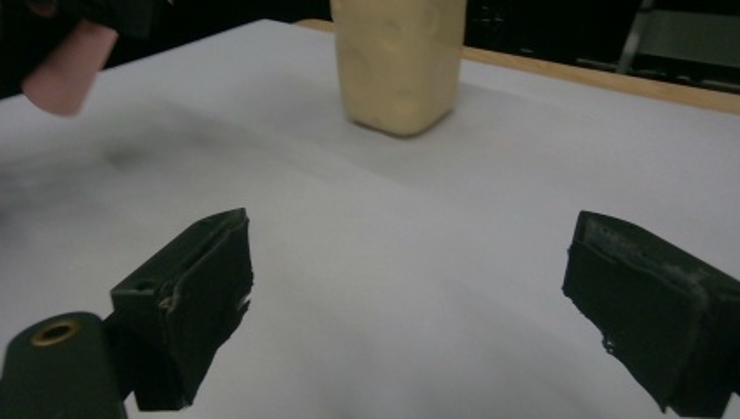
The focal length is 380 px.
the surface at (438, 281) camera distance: 20 cm
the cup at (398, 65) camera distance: 27 cm
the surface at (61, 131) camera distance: 36 cm
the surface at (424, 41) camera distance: 26 cm
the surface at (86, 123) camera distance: 37 cm
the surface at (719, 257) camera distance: 20 cm
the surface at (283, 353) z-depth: 17 cm
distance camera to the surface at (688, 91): 37 cm
